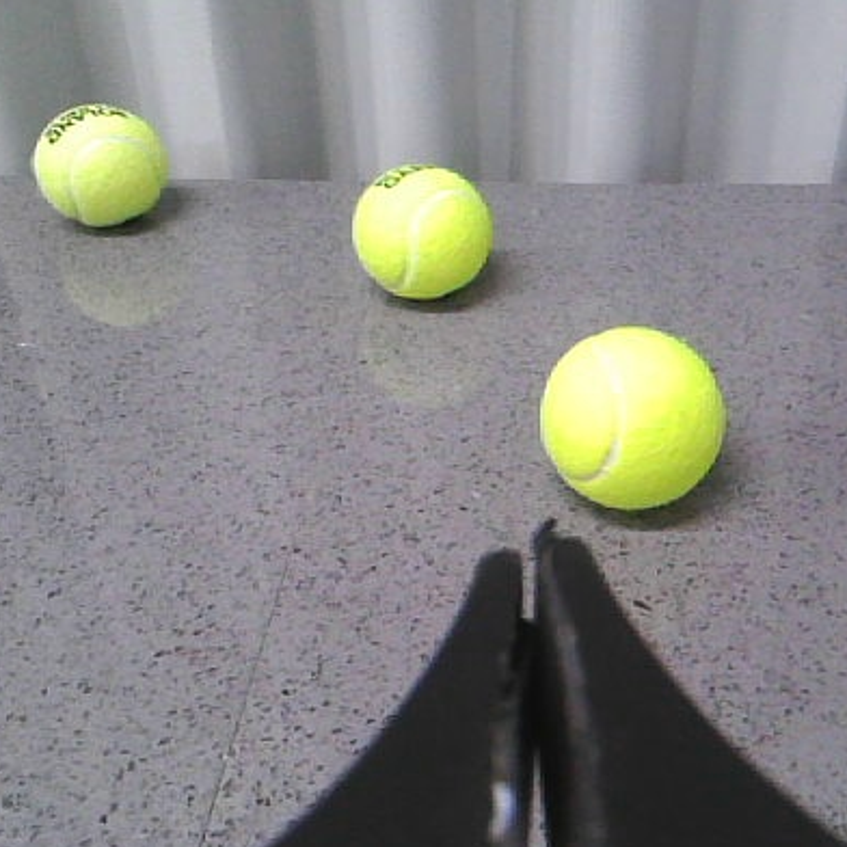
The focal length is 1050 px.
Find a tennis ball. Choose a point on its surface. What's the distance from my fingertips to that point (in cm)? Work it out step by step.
Where the fingertips would meet: at (537, 623), depth ≈ 11.7 cm
Tennis ball: at (632, 415), depth ≈ 36.3 cm
Forward = object depth - fingertip depth = 36.3 - 11.7 = 24.6 cm
Right of the fingertips ≈ 3.4 cm
Down from the fingertips ≈ -0.4 cm
Total distance = √(forward² + right² + down²) = √(24.6² + 3.4² + (-0.4)²) = 24.8 cm
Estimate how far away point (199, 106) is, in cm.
65.8
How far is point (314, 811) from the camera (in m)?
0.070
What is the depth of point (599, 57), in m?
0.649
